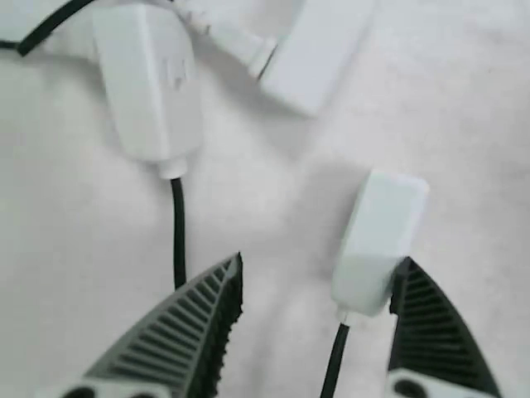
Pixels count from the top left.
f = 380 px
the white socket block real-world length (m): 0.06
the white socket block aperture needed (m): 0.02
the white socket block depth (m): 0.13
